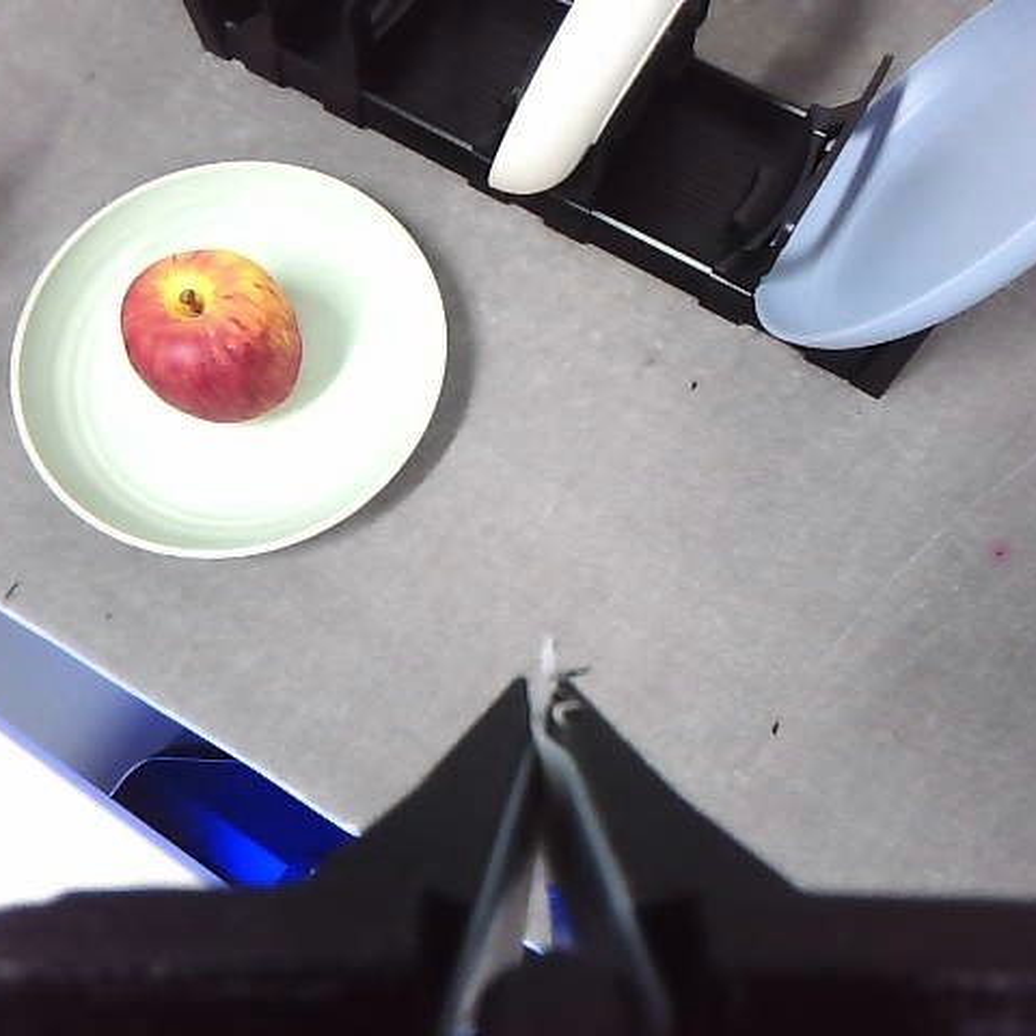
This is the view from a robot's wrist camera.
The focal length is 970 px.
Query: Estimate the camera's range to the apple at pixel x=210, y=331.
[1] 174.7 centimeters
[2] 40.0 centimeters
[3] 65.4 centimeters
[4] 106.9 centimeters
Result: [2] 40.0 centimeters
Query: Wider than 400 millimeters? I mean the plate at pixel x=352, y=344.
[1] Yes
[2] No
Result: [2] No
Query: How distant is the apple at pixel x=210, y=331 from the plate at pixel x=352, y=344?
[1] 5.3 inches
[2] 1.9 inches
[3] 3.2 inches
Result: [3] 3.2 inches
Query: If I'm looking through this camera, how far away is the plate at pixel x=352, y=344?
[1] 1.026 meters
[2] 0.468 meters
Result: [2] 0.468 meters
